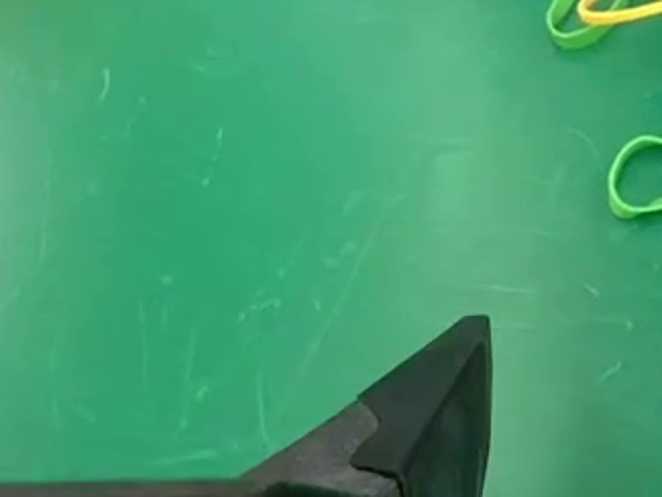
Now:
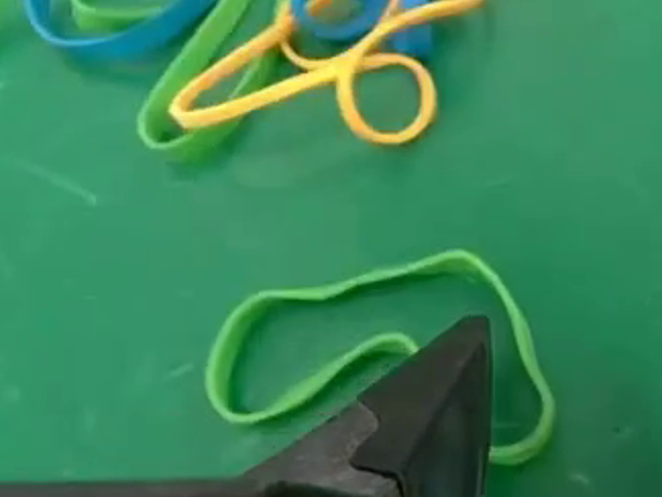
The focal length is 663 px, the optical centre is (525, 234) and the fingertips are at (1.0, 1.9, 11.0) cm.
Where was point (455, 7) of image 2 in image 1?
out of view
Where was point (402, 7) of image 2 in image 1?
out of view
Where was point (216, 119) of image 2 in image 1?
[607, 21]
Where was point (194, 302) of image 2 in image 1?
[585, 138]
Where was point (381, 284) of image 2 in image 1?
out of view
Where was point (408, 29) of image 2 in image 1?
out of view
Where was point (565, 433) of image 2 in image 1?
out of view
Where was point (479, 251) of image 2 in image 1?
out of view
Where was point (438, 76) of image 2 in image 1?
out of view
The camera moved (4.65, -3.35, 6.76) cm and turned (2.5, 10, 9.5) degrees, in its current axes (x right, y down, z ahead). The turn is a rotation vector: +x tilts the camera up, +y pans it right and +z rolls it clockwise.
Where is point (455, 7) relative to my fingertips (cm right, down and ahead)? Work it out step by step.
Match in image 1: out of view, so can't triangulate
Estimated depth ≈ 15.4 cm
Right of the camera = (x - centre x) × depth / focal length = (455 - 525) × 15.4 / 663 = -1.6 cm
Down from the camera = (y - centre y) × depth / focal length = (7 - 234) × 15.4 / 663 = -5.3 cm
Offset = (right, down, depth) - fingertips = (-1.6, -5.3, 15.4) - (1.0, 1.9, 11.0) = (-2.6, -7.2, 4.4) cm
Would closing now pinch that exact spot? no
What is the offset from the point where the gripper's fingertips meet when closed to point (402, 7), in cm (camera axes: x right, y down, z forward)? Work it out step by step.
Match in image 1: out of view, so can't triangulate
Estimated depth ≈ 15.3 cm
Right of the camera = (x - centre x) × depth / focal length = (402 - 525) × 15.3 / 663 = -2.8 cm
Down from the camera = (y - centre y) × depth / focal length = (7 - 234) × 15.3 / 663 = -5.2 cm
Offset = (right, down, depth) - fingertips = (-2.8, -5.2, 15.3) - (1.0, 1.9, 11.0) = (-3.8, -7.1, 4.3) cm
Would closing now pinch that exact spot? no
